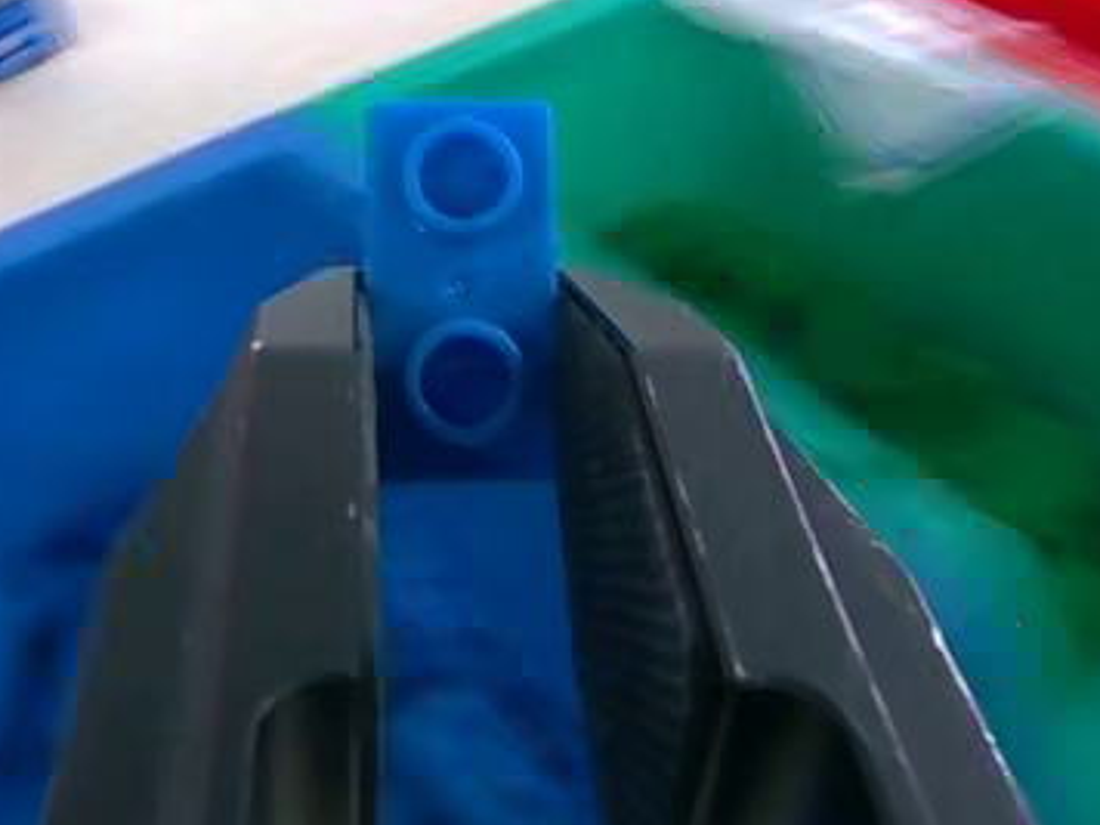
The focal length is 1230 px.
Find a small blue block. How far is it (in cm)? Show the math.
Position in the image: (458, 171)
Edge pixels: (461, 103), (461, 474)
Size in the image = 474 - 103 = 371 px
Real size ~ 2.8 cm
Depth = focal length * real size / size in the image = 1230 * 2.8 / 371 = 9.3 cm
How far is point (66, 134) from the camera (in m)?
0.359
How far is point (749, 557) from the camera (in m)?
0.062
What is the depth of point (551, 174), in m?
0.094
